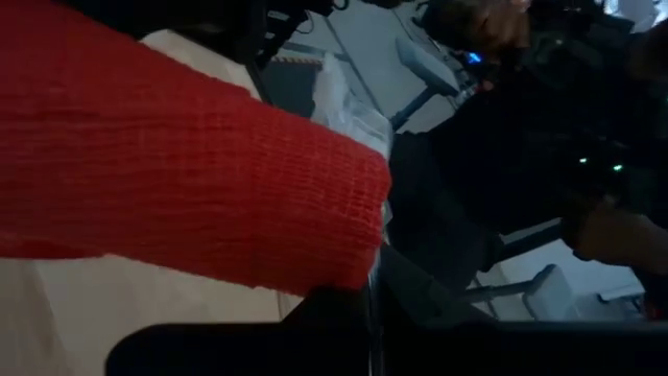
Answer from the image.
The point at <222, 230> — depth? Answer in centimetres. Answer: 6.9 cm
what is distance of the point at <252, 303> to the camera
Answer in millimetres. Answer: 286 mm
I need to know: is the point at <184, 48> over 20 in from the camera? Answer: no
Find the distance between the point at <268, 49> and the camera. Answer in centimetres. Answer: 66.6 cm
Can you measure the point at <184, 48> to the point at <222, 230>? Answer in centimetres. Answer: 37.0 cm
